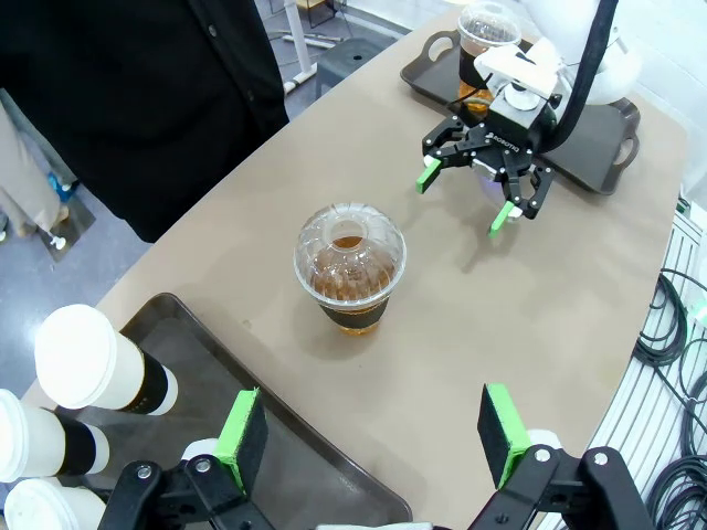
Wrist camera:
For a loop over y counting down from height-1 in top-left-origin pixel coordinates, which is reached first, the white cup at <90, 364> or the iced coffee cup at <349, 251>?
The white cup.
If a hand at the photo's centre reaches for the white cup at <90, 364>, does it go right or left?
Left.
